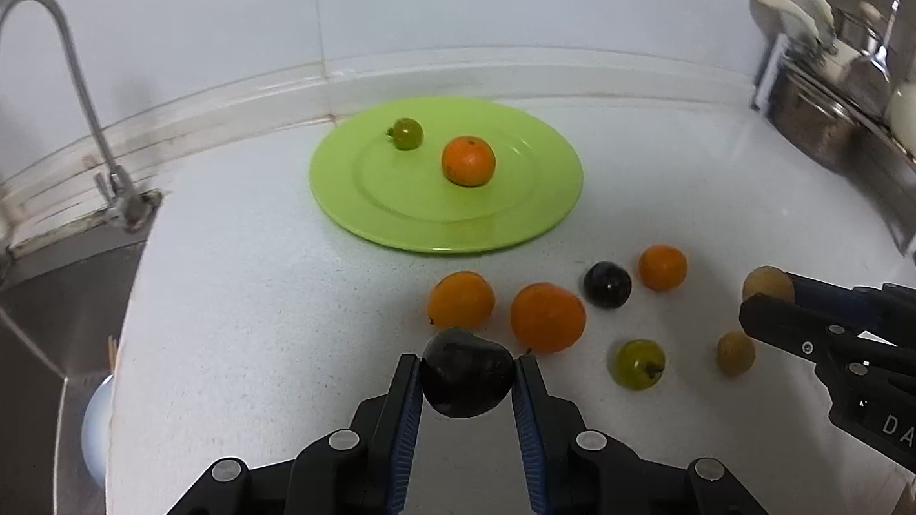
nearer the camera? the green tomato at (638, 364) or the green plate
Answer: green tomato
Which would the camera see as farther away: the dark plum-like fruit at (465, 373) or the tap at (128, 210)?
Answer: tap
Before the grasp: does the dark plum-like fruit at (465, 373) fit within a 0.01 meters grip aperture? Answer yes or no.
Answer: No.
